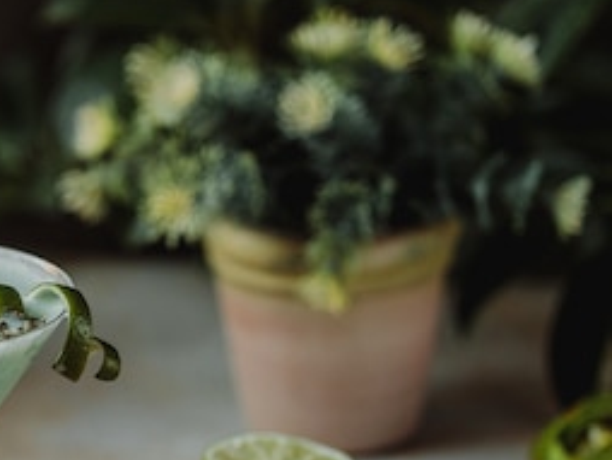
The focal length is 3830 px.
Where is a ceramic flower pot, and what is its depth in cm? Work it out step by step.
Pixel: (331, 348)
Opposite edges: (220, 304), (432, 360)
Size in the image = √((432 − 220)² + (360 − 304)²) = 219 px
Physical size ≈ 7.9 cm
Depth = focal length × physical size / size in the image = 3830 × 7.9 / 219 = 138.2 cm
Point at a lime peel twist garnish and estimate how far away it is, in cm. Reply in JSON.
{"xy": [73, 333], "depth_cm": 109.1}
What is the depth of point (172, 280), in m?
1.618
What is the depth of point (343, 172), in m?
1.349
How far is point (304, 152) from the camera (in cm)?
136.6
